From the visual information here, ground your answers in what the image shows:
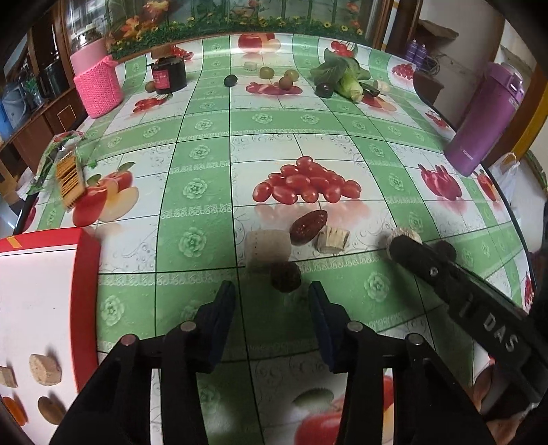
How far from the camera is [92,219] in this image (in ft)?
0.467

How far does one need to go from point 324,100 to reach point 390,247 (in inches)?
9.91

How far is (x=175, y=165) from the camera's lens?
0.579 ft

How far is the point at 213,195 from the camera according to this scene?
0.160 m

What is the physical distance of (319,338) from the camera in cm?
8.8

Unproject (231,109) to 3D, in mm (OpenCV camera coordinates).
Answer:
(-50, -152, 230)

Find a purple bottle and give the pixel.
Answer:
(486, 116)

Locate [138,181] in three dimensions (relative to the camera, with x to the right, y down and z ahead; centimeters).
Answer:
(-12.5, -4.7, 16.5)

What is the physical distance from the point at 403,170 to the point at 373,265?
0.436ft

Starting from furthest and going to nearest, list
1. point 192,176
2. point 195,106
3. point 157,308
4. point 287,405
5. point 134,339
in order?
point 195,106
point 192,176
point 157,308
point 287,405
point 134,339

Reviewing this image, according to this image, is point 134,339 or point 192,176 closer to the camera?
point 134,339

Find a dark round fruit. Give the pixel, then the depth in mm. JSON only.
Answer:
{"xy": [285, 276], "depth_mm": 126}

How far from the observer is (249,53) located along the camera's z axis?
1.076ft

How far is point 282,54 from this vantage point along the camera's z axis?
335mm

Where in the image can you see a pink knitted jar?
[98, 82]

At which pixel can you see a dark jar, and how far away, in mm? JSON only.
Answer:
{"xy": [170, 74], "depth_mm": 234}

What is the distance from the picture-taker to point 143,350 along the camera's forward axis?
0.064m

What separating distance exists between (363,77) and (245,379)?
445 millimetres

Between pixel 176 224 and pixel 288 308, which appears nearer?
pixel 288 308

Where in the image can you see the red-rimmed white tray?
[82,274]

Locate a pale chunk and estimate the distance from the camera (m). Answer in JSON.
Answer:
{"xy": [332, 239], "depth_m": 0.128}

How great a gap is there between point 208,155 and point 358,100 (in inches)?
9.99

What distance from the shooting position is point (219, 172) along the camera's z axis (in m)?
0.173
